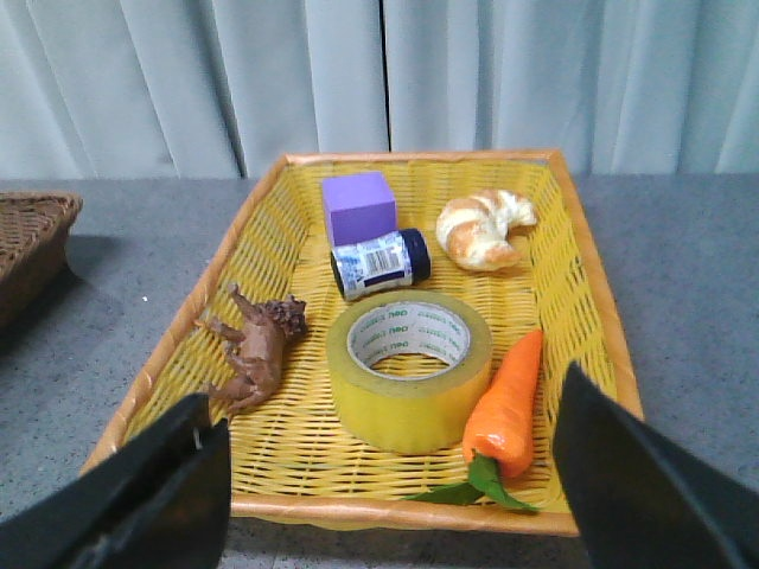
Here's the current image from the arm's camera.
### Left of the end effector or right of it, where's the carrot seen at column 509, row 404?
right

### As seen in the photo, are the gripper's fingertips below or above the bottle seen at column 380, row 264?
below

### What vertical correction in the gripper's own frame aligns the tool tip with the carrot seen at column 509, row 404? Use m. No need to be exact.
0.13 m down

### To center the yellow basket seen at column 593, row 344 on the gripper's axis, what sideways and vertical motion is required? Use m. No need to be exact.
0.13 m to the right and 0.10 m down

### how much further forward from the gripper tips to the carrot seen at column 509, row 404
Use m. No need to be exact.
approximately 0.20 m

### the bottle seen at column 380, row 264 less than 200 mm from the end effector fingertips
no

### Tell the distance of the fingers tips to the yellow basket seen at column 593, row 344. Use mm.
approximately 289 mm

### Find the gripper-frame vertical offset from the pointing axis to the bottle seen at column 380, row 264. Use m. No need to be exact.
0.09 m down

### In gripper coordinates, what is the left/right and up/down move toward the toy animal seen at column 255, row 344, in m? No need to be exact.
0.09 m to the left and 0.12 m down

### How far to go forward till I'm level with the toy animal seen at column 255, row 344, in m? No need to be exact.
approximately 0.27 m

